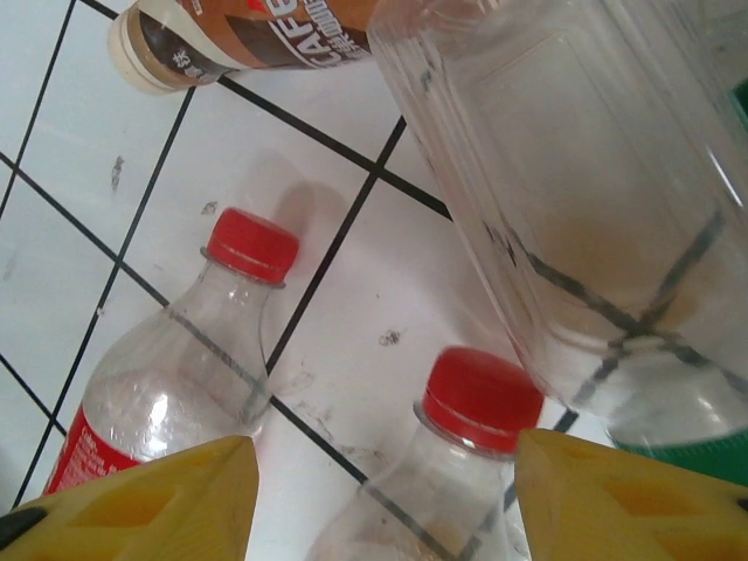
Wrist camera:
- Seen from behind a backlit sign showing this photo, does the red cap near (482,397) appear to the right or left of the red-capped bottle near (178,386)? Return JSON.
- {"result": "left"}
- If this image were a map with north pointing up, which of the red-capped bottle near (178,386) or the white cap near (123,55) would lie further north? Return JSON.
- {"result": "the white cap"}
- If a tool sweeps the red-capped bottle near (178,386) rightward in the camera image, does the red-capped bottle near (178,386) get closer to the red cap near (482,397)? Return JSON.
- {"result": "yes"}
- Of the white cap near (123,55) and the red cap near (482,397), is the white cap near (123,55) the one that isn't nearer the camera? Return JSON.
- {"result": "yes"}
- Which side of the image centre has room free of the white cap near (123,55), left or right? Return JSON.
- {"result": "right"}
